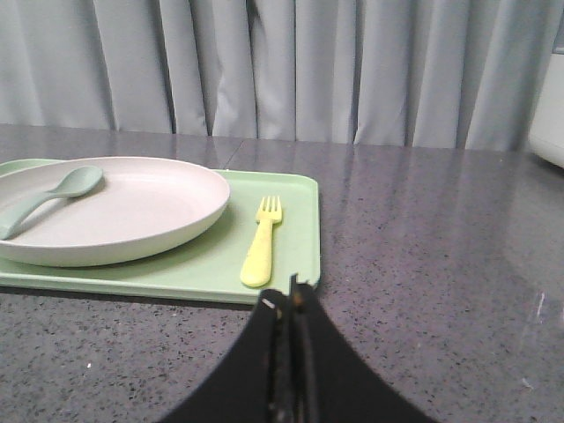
- Depth reading at the plate at column 133, row 207?
[A] 11.2 inches
[B] 17.2 inches
- [B]
- Work out how far the plate at column 133, row 207 is from the surface at column 74, row 166.
[A] 7.6 inches
[B] 14.4 inches
[C] 4.0 inches
[D] 2.1 inches
- [C]
- Give the depth of the surface at column 74, row 166 relative to the camera.
[A] 27.2 inches
[B] 39.0 inches
[C] 55.8 inches
[D] 18.9 inches
- [D]
- What's the as-the-crow-flies distance from the surface at column 164, row 45 to the surface at column 190, row 97?
[A] 3.7 inches
[B] 5.8 inches
[C] 14.0 inches
[D] 9.0 inches
- [A]
- Identify the one closer to the camera: the surface at column 475, row 267 or the surface at column 179, row 373.
[A] the surface at column 475, row 267
[B] the surface at column 179, row 373
- [B]
- Of the two, the surface at column 34, row 406 and the surface at column 164, row 45, which one is farther back?
[A] the surface at column 164, row 45
[B] the surface at column 34, row 406
- [A]
